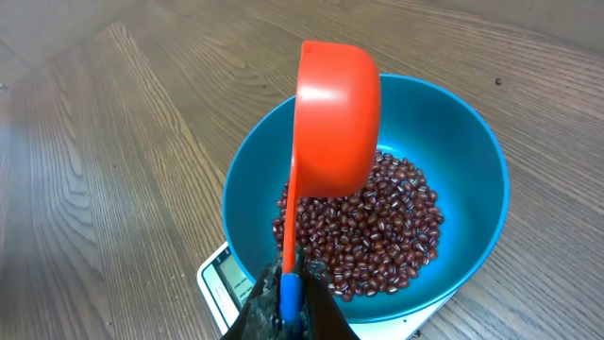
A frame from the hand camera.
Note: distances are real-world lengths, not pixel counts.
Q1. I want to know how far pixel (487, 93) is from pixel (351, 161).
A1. 28.0 centimetres

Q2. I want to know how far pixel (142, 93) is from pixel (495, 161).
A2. 52.4 centimetres

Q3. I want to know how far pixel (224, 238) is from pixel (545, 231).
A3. 27.2 centimetres

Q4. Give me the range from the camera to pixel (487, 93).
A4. 31.1 centimetres

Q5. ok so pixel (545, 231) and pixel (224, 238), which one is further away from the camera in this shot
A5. Pixel (224, 238)

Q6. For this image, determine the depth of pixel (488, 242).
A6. 14.1 centimetres

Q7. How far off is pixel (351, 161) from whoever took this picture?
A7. 10.6 centimetres

